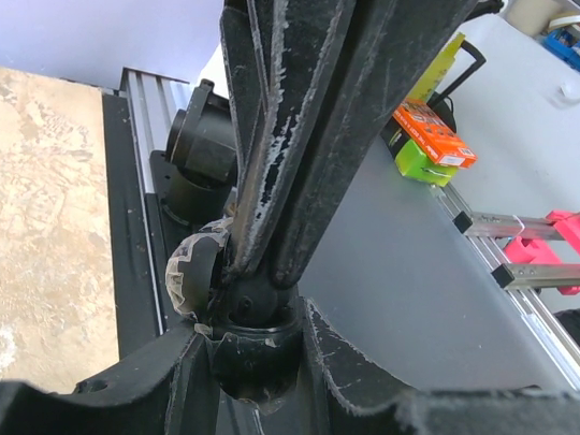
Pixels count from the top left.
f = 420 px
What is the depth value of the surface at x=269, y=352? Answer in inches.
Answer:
4 in
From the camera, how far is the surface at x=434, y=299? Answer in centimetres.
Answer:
55 cm
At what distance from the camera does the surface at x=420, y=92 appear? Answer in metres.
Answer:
0.86 m
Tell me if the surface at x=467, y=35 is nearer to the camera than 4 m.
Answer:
Yes
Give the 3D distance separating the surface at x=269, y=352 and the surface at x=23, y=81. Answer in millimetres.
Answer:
567 mm
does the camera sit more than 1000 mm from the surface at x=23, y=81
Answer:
No
